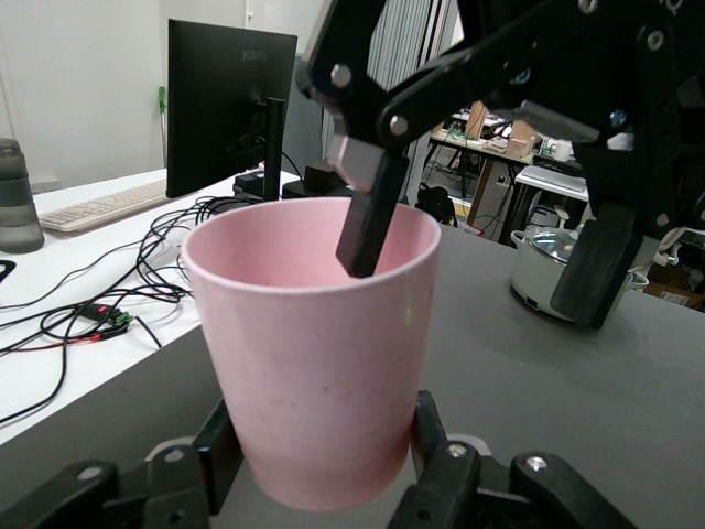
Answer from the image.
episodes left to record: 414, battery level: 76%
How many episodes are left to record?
There are 414 episodes left to record.
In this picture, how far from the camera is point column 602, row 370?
32.1 inches.
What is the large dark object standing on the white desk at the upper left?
A computer monitor
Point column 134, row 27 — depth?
86.3 inches.
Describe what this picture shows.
A pink cup is held by black robot gripper fingers over a grey table, with a second gripper reaching into it and a desk with a monitor and tangled cables behind.
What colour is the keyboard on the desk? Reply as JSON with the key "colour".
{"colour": "white"}
